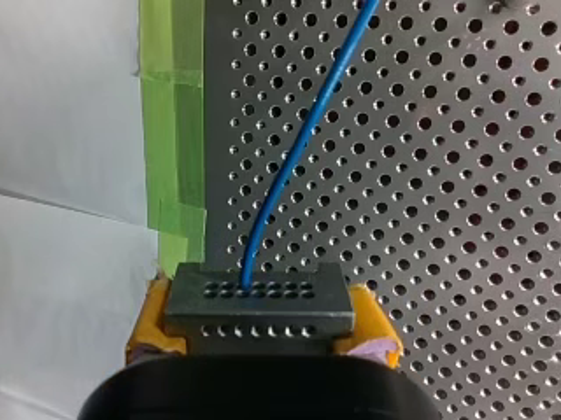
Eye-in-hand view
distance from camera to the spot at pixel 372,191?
0.375 m
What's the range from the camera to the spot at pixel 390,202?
0.371 m
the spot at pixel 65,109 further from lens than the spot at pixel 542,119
yep
